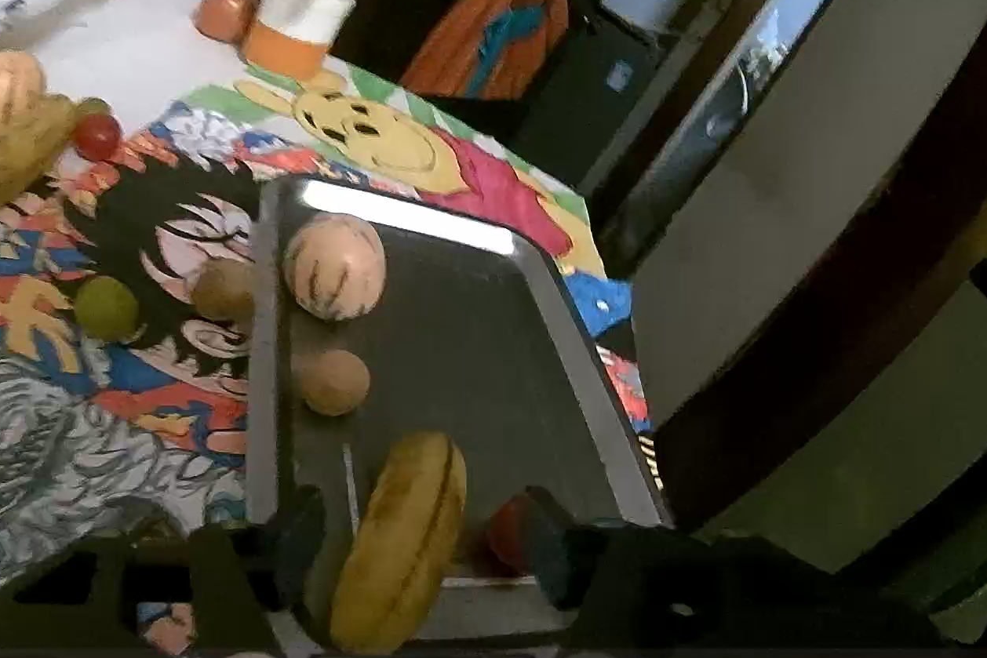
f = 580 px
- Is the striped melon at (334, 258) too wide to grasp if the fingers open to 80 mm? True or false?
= false
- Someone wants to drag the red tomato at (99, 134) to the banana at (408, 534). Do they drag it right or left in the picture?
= right
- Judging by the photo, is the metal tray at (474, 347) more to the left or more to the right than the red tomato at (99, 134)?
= right
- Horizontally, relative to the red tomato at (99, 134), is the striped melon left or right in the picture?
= right
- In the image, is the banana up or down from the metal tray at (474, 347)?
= down
